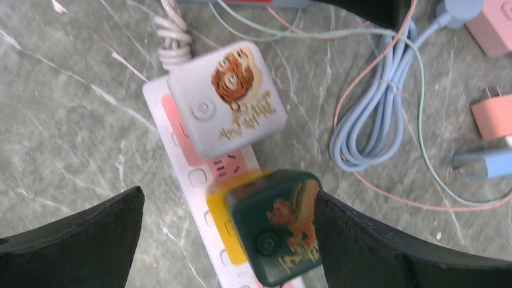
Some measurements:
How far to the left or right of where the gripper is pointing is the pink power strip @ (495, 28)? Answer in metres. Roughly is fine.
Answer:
0.27 m right
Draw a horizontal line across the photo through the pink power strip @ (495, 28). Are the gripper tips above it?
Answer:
No
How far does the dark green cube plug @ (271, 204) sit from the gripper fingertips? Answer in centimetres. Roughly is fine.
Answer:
Approximately 3 cm
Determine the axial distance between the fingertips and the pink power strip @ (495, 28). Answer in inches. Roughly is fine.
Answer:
Approximately 9 in
